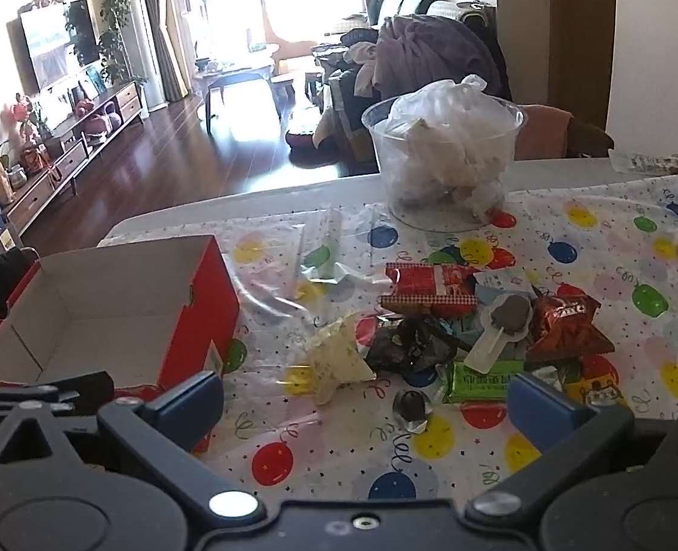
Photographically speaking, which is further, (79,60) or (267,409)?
(79,60)

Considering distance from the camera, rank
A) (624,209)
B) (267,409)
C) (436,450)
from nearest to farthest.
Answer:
(436,450) < (267,409) < (624,209)

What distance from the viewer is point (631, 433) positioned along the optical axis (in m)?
0.071

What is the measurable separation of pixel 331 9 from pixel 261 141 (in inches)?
83.55

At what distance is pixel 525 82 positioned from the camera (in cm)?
203.3

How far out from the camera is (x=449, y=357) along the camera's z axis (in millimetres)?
425

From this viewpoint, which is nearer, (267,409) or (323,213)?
(267,409)

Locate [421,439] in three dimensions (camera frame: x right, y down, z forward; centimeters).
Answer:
(7.0, 14.4, 37.0)

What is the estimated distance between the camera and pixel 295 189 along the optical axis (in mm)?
775

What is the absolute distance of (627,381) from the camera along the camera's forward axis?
0.370 metres

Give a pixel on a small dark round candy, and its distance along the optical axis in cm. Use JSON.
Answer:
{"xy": [412, 405], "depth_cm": 39.3}

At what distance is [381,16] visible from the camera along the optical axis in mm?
3818

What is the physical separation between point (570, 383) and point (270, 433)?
11.24 inches

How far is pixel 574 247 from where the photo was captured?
21.39 inches

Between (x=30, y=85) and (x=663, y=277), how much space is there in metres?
3.842

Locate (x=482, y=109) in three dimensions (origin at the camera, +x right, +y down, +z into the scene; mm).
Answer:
(187, -220, 541)

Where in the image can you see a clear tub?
[446, 162]

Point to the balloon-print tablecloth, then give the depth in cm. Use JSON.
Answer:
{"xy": [677, 318], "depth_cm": 41.3}

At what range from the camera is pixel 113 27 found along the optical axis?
3.552 m

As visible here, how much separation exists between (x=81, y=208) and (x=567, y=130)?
298.7 centimetres
